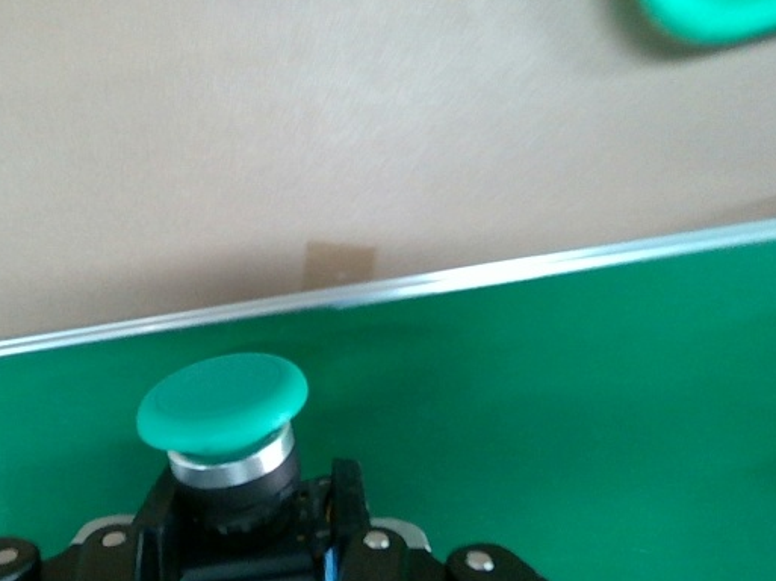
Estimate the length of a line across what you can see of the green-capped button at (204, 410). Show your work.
Physical span: about 4.1 cm
Endpoints: (138, 430), (305, 382)
Span in the image = sqrt((305 - 138)^2 + (430 - 382)^2) = 174 px
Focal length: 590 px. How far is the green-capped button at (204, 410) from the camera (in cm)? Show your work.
Distance = focal length * physical span / span in the image = 590 * 4.1 / 174 = 13.9 cm
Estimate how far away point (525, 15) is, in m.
0.226
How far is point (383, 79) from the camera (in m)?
0.234
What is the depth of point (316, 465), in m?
0.186
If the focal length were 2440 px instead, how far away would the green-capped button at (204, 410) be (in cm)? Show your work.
Distance = focal length * physical span / span in the image = 2440 * 4.1 / 174 = 57.5 cm
